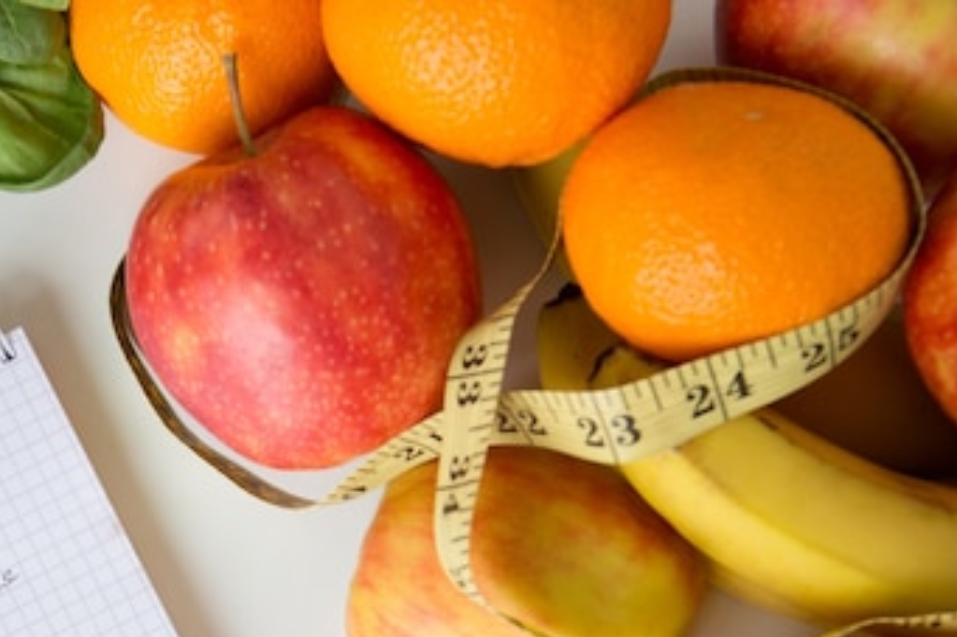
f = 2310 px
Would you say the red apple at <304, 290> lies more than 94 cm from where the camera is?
no
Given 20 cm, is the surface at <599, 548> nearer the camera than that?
no
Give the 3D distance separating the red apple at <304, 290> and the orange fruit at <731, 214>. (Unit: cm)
9.6 cm
